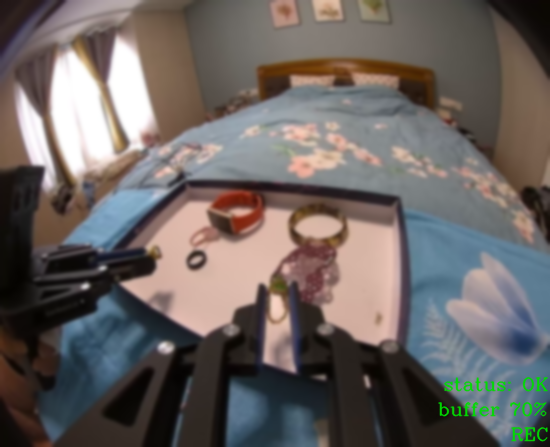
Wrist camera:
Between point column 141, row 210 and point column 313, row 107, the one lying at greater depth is point column 313, row 107.
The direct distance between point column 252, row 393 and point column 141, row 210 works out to 12.6 in.
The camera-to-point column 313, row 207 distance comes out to 9.4 in.
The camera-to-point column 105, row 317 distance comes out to 6.6 in.
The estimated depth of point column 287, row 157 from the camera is 19.2 in.
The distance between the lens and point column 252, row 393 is 4.5 in.
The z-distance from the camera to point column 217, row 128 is 42.4 in.
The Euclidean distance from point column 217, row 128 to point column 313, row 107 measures 22.3 in.
